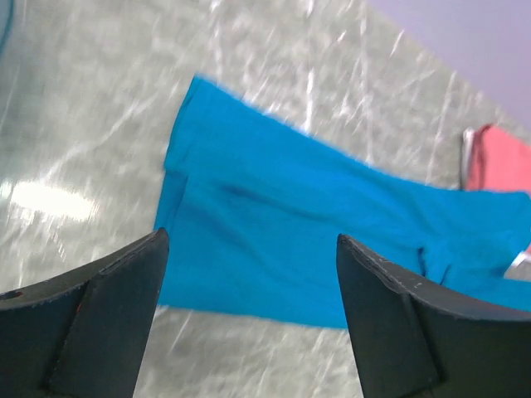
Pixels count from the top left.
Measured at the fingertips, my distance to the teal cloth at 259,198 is 20.3 centimeters.
